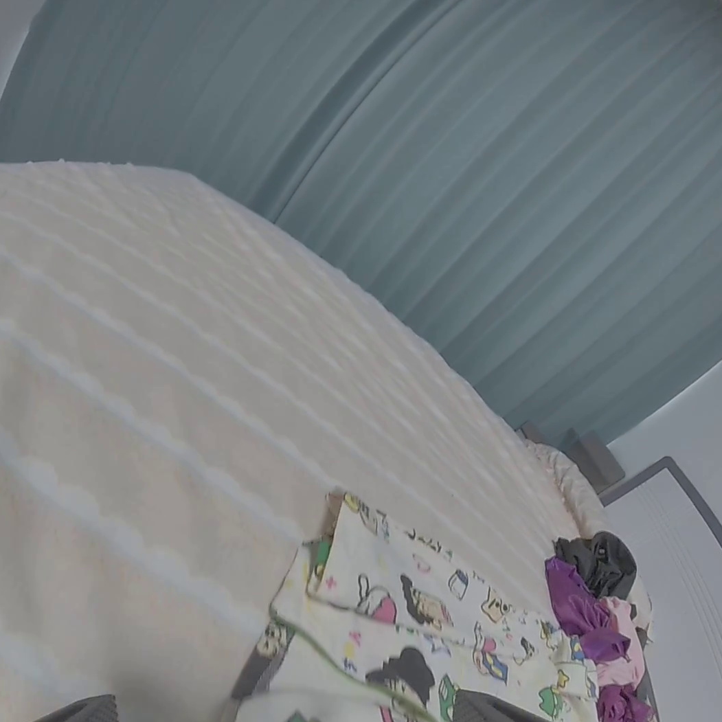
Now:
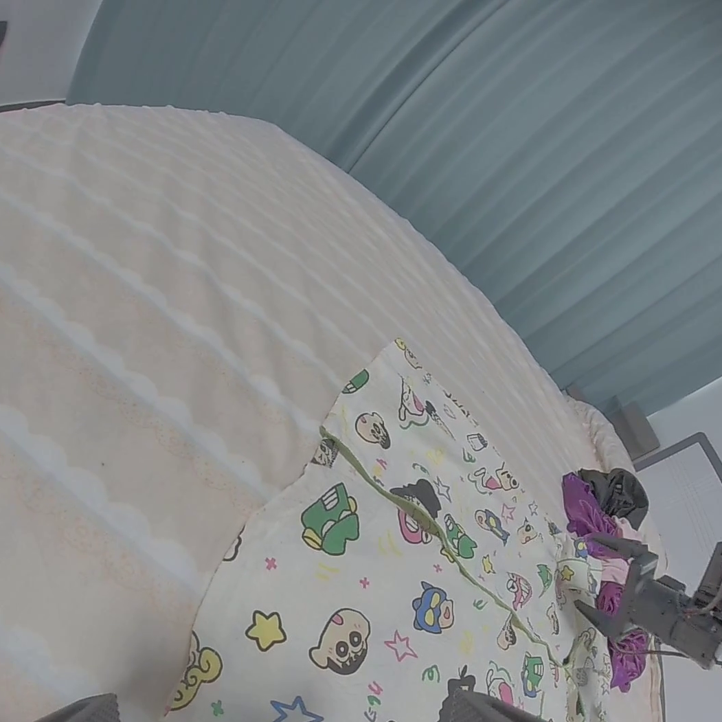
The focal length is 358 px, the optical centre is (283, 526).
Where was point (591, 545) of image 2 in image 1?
[588, 647]
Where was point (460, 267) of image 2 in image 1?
[402, 314]
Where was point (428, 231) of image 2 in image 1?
[365, 278]
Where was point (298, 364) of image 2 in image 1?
[155, 606]
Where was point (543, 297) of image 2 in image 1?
[491, 338]
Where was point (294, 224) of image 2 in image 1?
[185, 300]
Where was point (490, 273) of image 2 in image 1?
[435, 318]
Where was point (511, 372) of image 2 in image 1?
[474, 442]
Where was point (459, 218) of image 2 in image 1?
[398, 262]
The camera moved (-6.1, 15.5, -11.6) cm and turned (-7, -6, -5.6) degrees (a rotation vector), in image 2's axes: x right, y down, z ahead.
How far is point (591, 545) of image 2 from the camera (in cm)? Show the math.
Match in image 1: (588, 647)
Lens distortion: too large to triangulate
Depth by eye ≈ 50.8 cm
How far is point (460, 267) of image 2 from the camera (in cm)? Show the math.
Match in image 1: (402, 314)
Lens distortion: too large to triangulate
Depth by eye ≈ 114.3 cm
